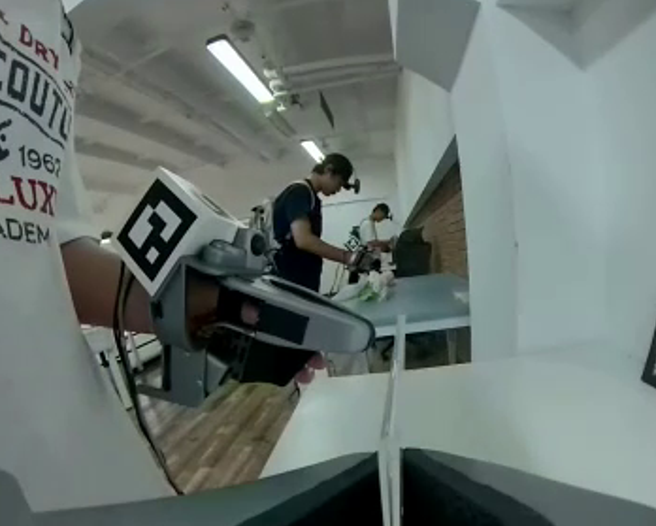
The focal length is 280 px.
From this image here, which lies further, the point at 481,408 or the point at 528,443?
the point at 481,408

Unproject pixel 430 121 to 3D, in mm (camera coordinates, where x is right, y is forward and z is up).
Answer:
(518, 1439, 787)

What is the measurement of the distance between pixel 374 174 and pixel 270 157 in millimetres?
1613

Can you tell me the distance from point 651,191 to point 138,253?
618 millimetres

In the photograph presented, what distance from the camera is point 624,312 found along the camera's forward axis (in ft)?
1.061

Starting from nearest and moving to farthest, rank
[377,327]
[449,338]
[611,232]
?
1. [611,232]
2. [377,327]
3. [449,338]

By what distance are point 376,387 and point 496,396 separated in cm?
19.9

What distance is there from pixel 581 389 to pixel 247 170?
4.895m

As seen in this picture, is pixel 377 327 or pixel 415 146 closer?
pixel 377 327

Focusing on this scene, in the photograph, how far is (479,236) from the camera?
0.669m

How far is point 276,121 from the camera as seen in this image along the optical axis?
3.687m

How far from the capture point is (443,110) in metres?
1.136

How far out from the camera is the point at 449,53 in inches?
25.34

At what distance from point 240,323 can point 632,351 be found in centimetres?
58.5

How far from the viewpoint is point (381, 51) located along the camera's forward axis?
264.2 cm

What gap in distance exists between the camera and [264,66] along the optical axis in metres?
2.791

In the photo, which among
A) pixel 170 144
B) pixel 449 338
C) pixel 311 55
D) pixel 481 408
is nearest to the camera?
pixel 481 408

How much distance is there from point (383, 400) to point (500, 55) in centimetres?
65.7

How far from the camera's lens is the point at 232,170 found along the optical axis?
462.9cm

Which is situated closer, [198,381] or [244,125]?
[198,381]

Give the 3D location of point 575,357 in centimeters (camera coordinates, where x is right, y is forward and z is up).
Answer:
(42.8, 36.0, -15.6)

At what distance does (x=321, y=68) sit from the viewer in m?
2.721

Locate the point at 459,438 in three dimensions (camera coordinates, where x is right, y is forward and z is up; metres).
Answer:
(0.147, 0.271, -0.206)
